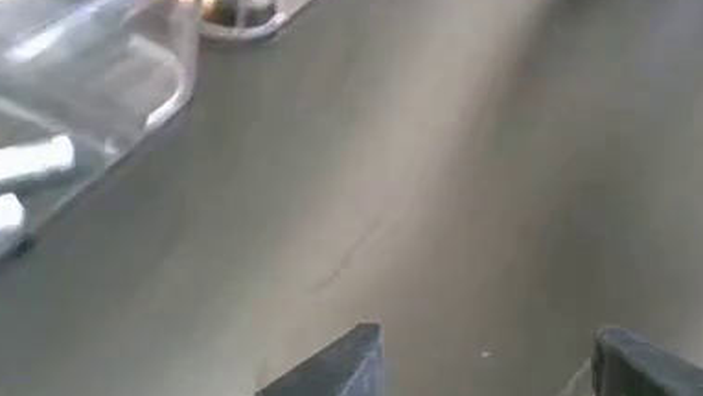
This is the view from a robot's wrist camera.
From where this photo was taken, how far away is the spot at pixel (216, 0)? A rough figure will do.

I'd estimate 31 cm.

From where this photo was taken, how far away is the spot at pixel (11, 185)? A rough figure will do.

I'd estimate 22 cm.

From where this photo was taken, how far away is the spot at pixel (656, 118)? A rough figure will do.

I'd estimate 34 cm.

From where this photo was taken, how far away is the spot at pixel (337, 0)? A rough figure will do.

I'd estimate 35 cm.

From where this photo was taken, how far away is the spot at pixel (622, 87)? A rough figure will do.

I'd estimate 35 cm.

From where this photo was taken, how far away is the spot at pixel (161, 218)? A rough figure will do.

I'd estimate 23 cm.

